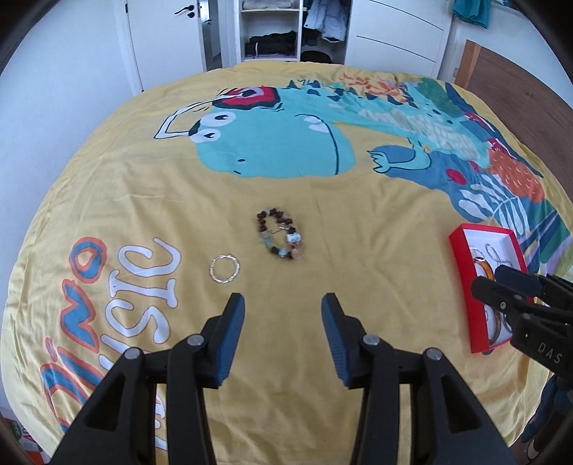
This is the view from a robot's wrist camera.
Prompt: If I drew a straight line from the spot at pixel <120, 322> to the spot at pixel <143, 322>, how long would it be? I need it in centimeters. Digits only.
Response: 3.7

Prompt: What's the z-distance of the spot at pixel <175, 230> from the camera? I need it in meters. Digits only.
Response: 0.289

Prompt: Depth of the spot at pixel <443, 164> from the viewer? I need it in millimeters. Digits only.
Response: 405

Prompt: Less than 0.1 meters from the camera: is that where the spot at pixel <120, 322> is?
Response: no

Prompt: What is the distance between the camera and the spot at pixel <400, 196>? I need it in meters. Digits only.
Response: 0.336

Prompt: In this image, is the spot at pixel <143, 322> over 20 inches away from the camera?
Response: no

